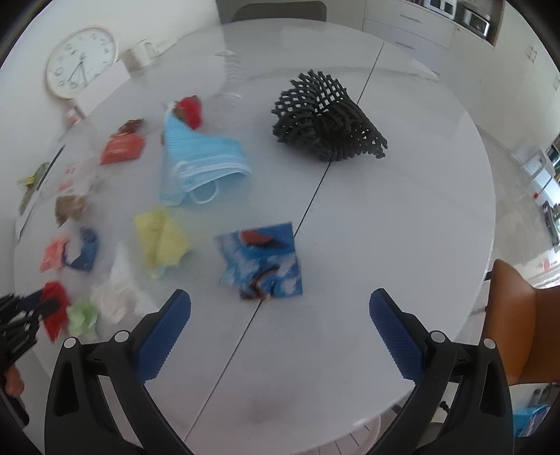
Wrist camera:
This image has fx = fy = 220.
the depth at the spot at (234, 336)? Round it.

It's 0.15 meters away.

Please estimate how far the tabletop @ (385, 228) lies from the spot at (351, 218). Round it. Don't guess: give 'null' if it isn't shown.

They're about 0.03 meters apart.

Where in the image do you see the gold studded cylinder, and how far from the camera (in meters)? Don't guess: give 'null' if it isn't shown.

null

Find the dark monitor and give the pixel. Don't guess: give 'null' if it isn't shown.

null

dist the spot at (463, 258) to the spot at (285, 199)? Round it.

~0.20 meters

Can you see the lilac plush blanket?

No.

